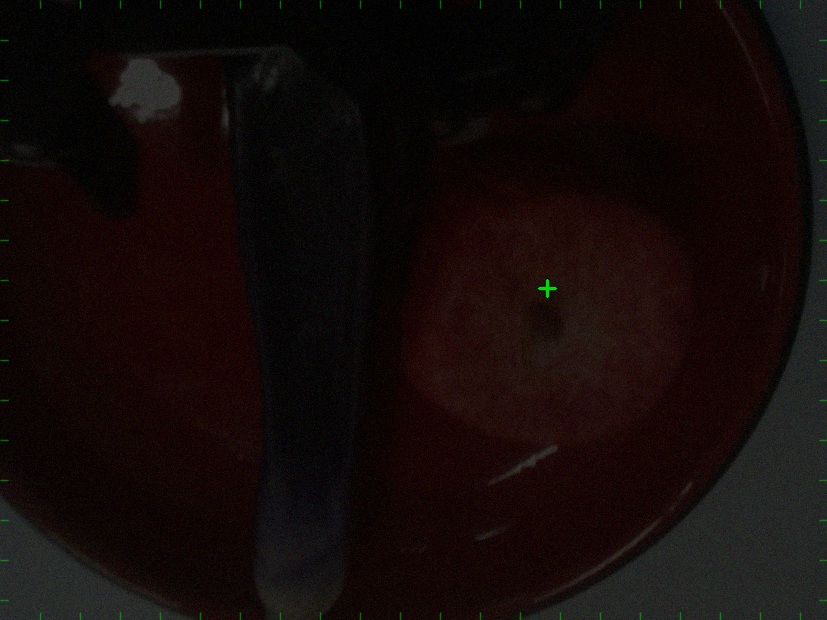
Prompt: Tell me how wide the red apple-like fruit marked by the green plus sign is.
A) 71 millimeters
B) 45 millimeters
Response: A)

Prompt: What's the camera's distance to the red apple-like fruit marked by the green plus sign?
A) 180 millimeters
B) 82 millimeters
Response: A)

